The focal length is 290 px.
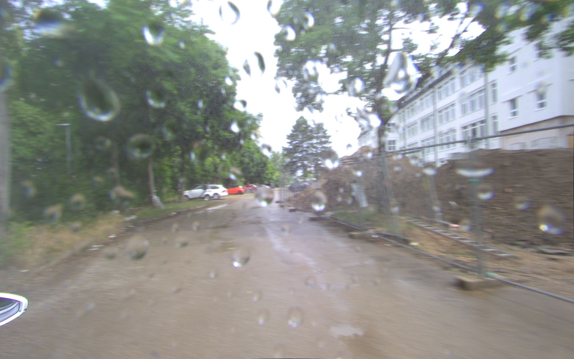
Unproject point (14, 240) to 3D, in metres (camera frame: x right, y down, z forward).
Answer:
(-4.60, 0.91, 4.95)

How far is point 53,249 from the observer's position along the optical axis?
5.68m

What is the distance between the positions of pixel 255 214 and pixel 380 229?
7.01 m

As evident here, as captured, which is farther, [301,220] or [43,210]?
[301,220]

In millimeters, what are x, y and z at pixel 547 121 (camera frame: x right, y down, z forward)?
(21988, -5189, 24764)

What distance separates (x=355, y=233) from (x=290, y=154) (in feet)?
206

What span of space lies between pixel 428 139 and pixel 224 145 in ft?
147

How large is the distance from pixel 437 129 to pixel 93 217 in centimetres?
5213

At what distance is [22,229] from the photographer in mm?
5354

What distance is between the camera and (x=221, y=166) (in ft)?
127

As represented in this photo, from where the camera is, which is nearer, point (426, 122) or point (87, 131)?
point (87, 131)

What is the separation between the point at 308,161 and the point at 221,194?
132 ft

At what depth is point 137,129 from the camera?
17996mm

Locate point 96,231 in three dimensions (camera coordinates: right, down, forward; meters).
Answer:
(-5.07, 1.18, 7.78)

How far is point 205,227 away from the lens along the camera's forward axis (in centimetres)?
991

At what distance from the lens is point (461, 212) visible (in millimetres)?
8893

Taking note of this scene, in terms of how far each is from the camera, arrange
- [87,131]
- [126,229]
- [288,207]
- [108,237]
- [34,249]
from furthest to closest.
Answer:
[288,207], [87,131], [126,229], [108,237], [34,249]

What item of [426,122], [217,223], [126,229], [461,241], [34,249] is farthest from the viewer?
[426,122]

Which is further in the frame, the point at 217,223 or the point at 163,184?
the point at 163,184

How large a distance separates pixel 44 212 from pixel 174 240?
316cm

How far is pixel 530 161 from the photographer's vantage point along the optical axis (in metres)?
9.07

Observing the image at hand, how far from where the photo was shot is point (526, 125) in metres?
27.0

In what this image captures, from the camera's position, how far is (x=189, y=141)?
1806 centimetres
